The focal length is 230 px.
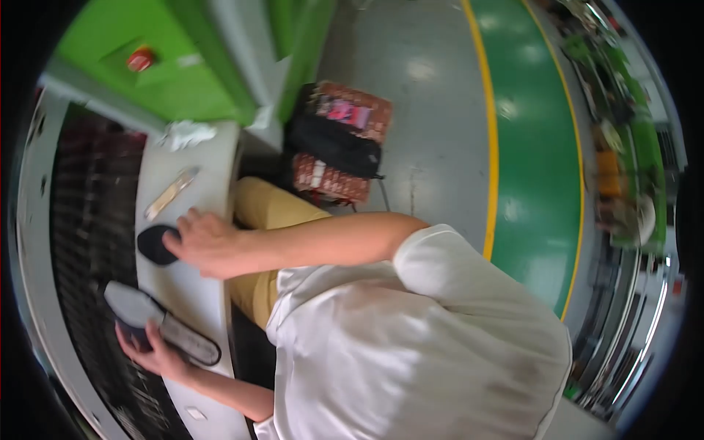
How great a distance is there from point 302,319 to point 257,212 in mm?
300

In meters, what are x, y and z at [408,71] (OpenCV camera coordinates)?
(0.350, -0.922, 1.116)

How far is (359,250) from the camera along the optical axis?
310 mm

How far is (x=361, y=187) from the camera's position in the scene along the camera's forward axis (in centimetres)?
62.6

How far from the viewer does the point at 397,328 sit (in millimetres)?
207

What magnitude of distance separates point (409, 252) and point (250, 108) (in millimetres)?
374

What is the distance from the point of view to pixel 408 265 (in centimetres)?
27.2

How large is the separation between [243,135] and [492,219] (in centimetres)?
141.6

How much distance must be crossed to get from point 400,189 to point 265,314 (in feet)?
3.072

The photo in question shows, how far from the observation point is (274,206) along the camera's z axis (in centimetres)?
53.4

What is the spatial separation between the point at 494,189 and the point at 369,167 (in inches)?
43.07

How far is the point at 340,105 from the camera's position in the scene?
1.856 ft

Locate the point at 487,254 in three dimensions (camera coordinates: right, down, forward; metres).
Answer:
(0.862, 0.203, 1.216)

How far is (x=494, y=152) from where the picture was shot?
3.974 ft

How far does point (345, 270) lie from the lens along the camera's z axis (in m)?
0.429

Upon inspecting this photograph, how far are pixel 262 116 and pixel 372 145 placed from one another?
0.305 m

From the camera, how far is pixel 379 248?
1.033 ft

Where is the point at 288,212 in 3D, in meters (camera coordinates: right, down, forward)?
(-0.153, -0.023, 0.539)
